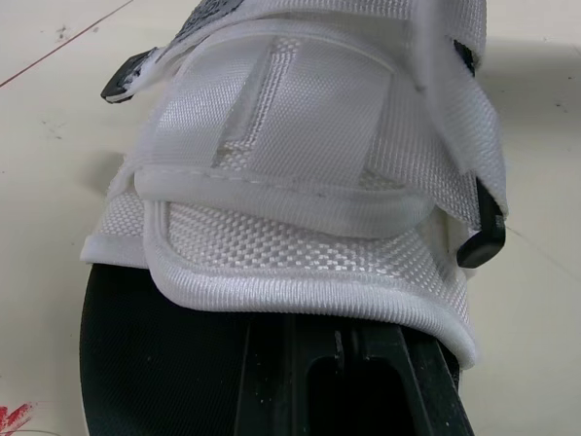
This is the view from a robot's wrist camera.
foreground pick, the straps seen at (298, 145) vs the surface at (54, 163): The straps seen at (298, 145).
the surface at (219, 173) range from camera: 7 centimeters.
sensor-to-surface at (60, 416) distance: 9 centimeters.
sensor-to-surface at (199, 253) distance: 7 centimeters.
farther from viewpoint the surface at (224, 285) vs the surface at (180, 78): The surface at (180, 78).
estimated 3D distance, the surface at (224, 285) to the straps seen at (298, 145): 3 centimeters.
